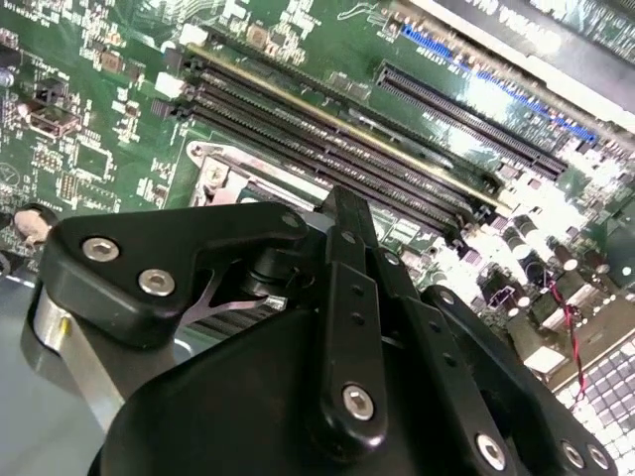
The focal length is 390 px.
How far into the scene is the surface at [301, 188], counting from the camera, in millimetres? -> approx. 188mm
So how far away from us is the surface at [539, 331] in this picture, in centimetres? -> approx. 20cm
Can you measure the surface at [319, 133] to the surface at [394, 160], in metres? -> approx. 0.04m
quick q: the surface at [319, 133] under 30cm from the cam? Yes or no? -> yes
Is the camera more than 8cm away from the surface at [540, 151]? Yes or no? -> yes
